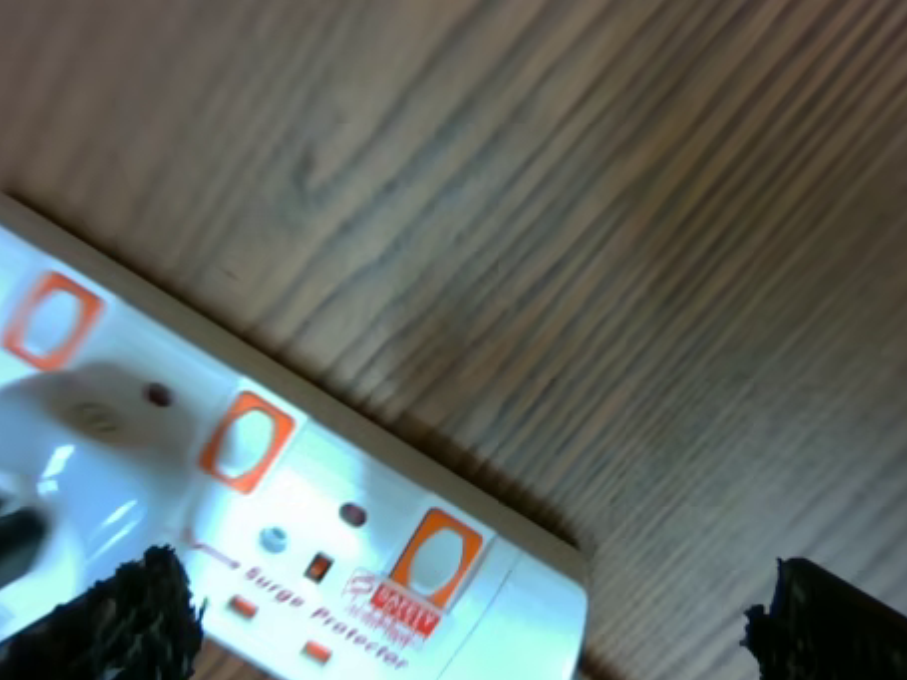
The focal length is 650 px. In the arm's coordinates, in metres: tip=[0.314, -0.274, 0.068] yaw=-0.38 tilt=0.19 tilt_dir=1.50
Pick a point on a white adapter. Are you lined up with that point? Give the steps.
White adapter: at (80, 405)
Where the gripper would land: (511, 408)
Offset right in the picture ≈ -0.089 m
Offset up in the picture ≈ 0.012 m
Picture right, in the arm's axes = (cos(yaw), sin(yaw)) = (cos(-0.38), sin(-0.38)) = (0.929, -0.371)
Picture up, in the arm's axes = (-sin(yaw), cos(yaw)) = (0.371, 0.929)
Move = offset right × picture right + offset up × picture up = -0.089 × (0.929, -0.371) + 0.012 × (0.371, 0.929) = (-0.078, 0.044) m
Target = tip + move = (0.314, -0.274) + (-0.078, 0.044) = (0.236, -0.230) m
Length of the move = √((-0.078)² + 0.044²) = 0.090 m
Lined up (within 0.02 m)? 0.090 ≥ 0.02, so no
